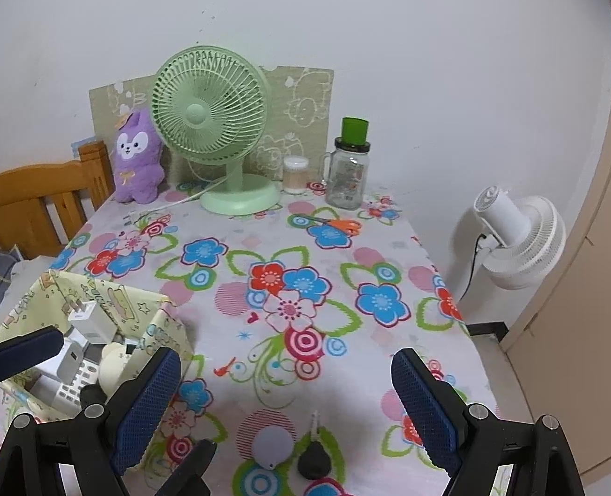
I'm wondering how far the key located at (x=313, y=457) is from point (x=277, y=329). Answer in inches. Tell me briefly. ~6.4 inches
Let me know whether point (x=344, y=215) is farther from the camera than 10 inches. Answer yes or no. Yes.
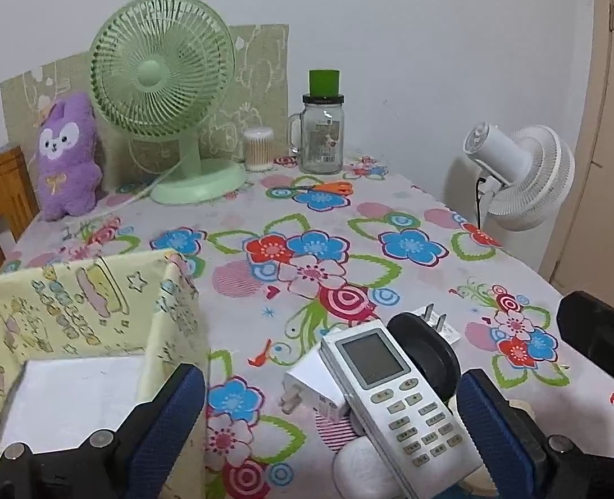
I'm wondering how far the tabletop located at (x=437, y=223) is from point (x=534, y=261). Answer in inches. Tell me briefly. ~41.3 inches
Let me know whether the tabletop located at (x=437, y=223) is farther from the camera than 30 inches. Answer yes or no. No.
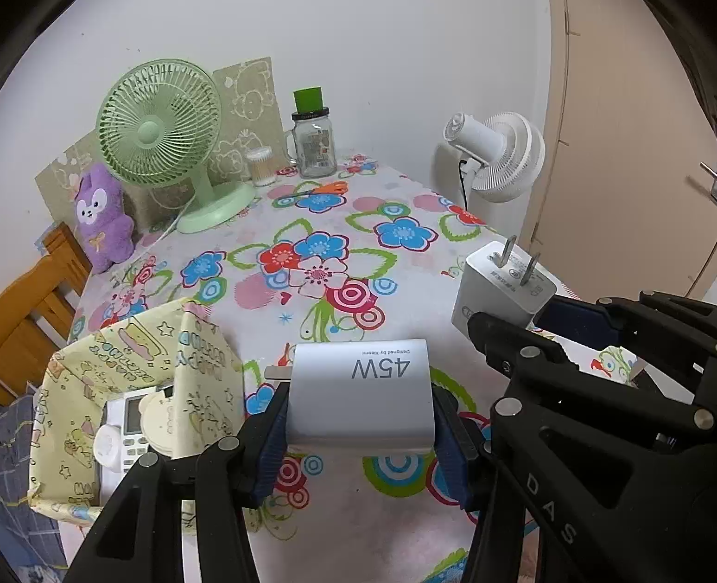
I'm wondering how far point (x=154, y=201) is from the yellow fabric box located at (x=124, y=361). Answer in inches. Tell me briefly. ~19.1 inches
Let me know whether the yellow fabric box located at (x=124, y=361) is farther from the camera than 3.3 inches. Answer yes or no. Yes.
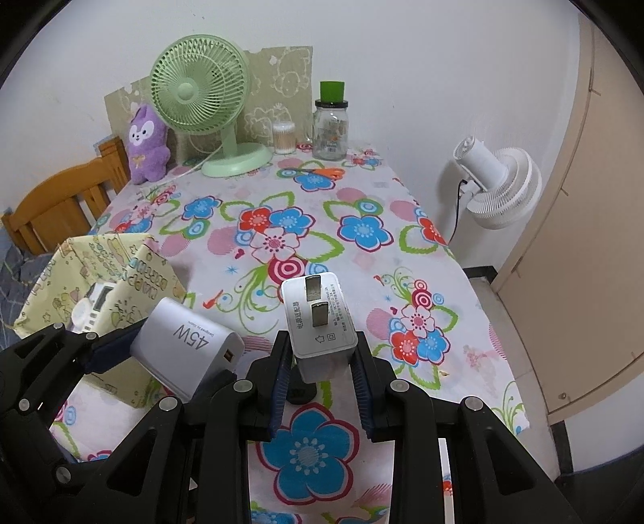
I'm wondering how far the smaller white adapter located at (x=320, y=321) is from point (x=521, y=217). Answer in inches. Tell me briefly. ~26.9 inches
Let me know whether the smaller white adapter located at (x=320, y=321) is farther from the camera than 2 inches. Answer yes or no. Yes.
